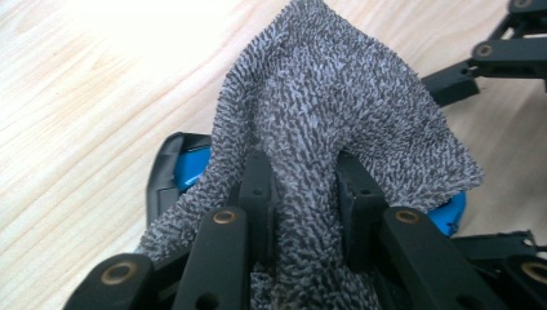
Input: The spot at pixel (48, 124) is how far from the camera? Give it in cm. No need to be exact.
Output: 18 centimeters
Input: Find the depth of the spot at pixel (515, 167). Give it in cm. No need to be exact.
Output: 15 centimeters
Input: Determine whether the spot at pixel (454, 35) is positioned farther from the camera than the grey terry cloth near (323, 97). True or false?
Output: True
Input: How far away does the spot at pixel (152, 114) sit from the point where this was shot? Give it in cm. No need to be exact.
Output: 17 centimeters
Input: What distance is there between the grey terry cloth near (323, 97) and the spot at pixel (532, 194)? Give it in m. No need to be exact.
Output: 0.14 meters
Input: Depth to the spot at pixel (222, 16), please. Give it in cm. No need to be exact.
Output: 20 centimeters
